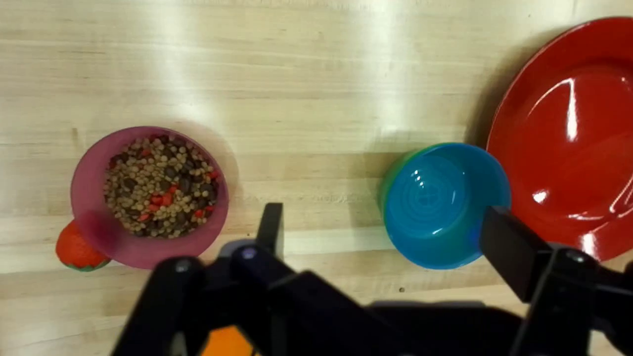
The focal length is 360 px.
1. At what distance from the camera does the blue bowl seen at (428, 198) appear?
Approx. 36 centimetres.
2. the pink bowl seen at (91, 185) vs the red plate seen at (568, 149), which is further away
The red plate.
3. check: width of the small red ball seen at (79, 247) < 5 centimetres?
Yes.
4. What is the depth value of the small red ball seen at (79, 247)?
Approx. 30 centimetres.
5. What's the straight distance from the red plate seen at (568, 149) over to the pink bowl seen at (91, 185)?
Approx. 46 centimetres.
